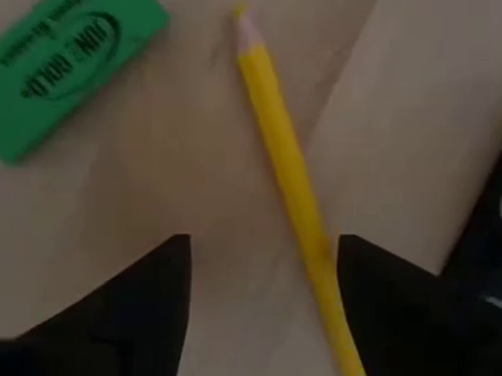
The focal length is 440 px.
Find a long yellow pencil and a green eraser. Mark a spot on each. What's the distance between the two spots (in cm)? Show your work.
Long yellow pencil: pixel (256, 64), depth ≈ 10.7 cm
Green eraser: pixel (40, 71), depth ≈ 9.6 cm
Offset in the image plane ≈ 4.8 cm
Depth offset = 10.7 - 9.6 = 1.1 cm
Straight-line distance = √(offset in the image plane² + depth offset²) = √(4.8² + 1.1²) = 4.9 cm
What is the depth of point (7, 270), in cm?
10.8
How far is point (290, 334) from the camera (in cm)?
13.1
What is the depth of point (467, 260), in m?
0.133
